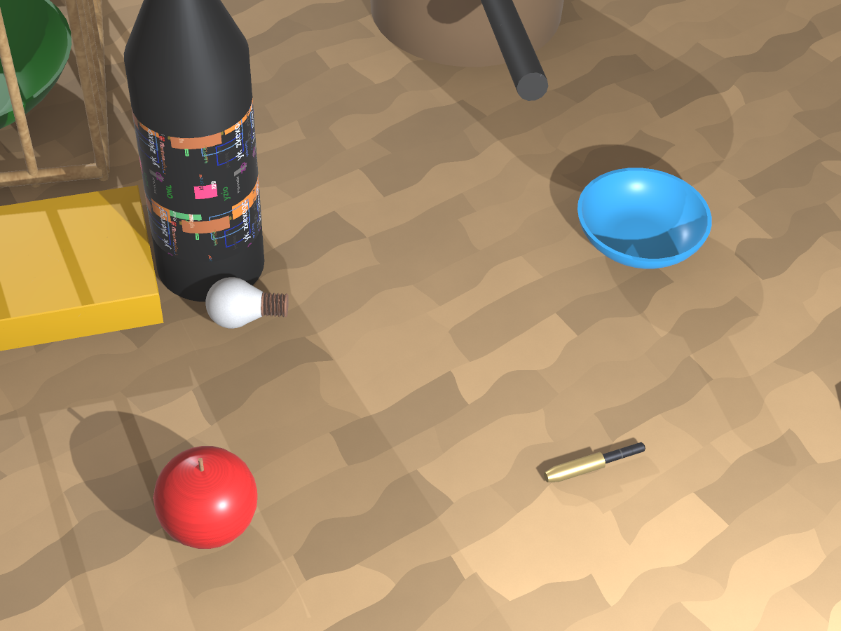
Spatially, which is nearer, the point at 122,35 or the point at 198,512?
the point at 198,512

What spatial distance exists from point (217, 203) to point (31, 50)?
317 mm

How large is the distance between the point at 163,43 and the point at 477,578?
365 millimetres

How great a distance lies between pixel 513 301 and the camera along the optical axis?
97.8 cm

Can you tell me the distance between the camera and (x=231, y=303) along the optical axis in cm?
92.8

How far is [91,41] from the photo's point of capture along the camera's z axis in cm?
106.5

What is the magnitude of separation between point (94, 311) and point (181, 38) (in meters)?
0.21

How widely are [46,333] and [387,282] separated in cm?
23.5

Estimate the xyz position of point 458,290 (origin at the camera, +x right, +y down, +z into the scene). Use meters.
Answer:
(0.027, -0.018, 0.983)

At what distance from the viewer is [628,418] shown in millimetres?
912

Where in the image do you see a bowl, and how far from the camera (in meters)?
(644, 217), 1.032 meters

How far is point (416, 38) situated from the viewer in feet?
3.75

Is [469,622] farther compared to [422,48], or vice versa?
[422,48]

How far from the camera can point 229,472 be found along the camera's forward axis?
2.657 feet

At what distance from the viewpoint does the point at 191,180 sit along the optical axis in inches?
34.73

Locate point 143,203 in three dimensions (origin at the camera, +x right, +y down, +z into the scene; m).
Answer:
(-0.205, -0.083, 1.031)

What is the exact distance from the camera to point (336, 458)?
884 millimetres

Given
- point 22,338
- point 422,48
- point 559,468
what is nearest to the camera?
point 559,468
